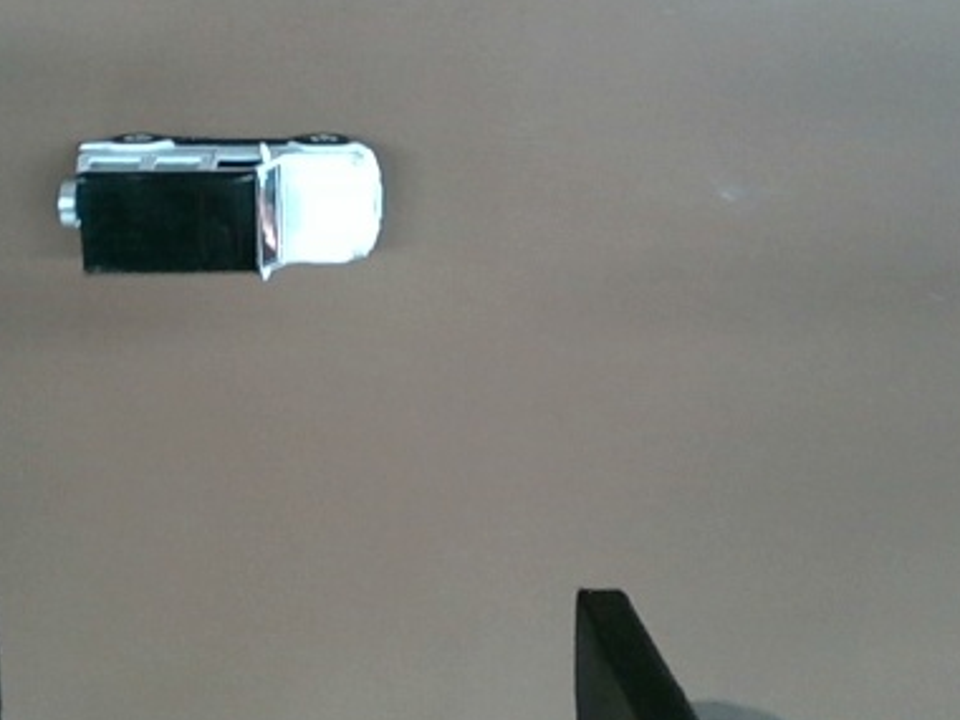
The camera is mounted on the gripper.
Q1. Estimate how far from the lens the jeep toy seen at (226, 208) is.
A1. Roughly 39.0cm.

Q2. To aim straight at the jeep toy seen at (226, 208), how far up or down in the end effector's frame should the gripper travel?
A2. 5.5cm up.

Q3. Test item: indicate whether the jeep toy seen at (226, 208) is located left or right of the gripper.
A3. Left.

